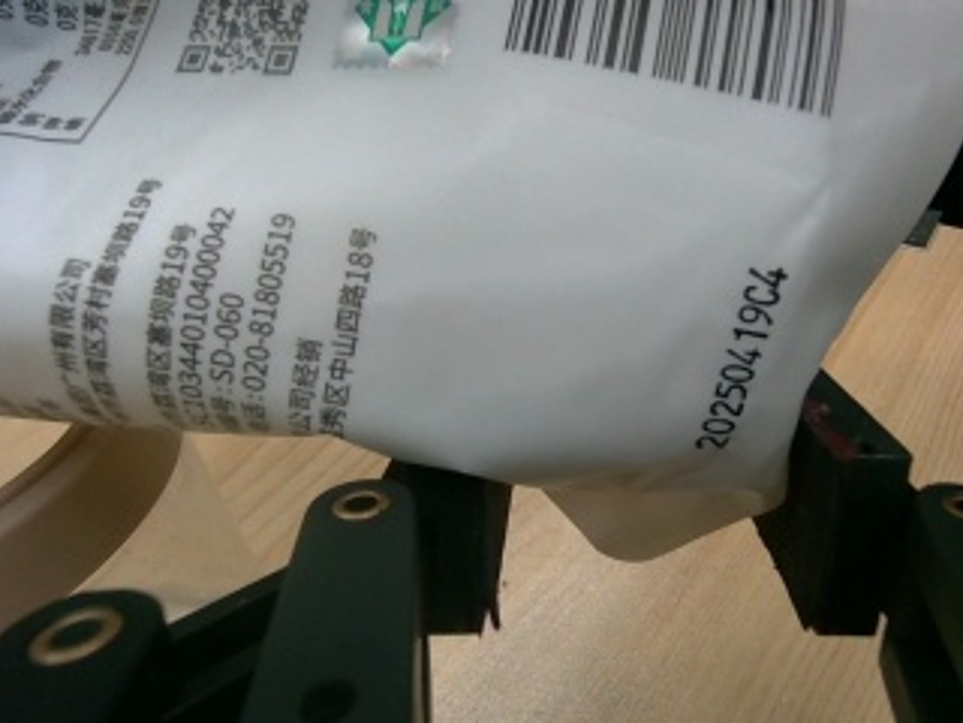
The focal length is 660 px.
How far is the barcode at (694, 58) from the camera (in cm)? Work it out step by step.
Physical size ≈ 2.7 cm
Edge pixels: (558, 58), (838, 58)
Apparent size = 838 − 558 = 280 px
Distance from the camera = focal length × physical size ÷ apparent size = 660 × 2.7 ÷ 280 = 6.4 cm
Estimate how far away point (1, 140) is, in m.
0.07
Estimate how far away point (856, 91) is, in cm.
6.2
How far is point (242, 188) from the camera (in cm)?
6.8
